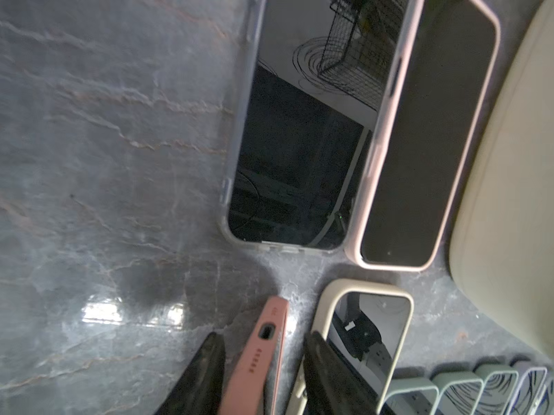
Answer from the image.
Operator: I need to know if the point at (x=331, y=108) is closer than 30 cm to the camera. Answer yes or no.
Robot: yes
Operator: How far away does the point at (x=11, y=124) sit from the point where this was shot? Report lengths in cm.
Robot: 7.2 cm
Operator: The point at (x=383, y=211) — depth? Report lengths in cm.
Robot: 14.0 cm
Operator: Is the separation between the point at (x=22, y=199) and the camera under 14 cm? Answer yes or no.
Robot: yes
Operator: Looking at this photo, is the point at (x=377, y=148) or the point at (x=515, y=57) farther from where the picture was taken?
Robot: the point at (x=515, y=57)
Operator: What's the distance from my viewpoint to the point at (x=403, y=115)? Report lengths in cm.
Robot: 13.2 cm
Operator: How far from the point at (x=22, y=199) is the point at (x=383, y=211)? Report lengths in cm.
Robot: 16.5 cm
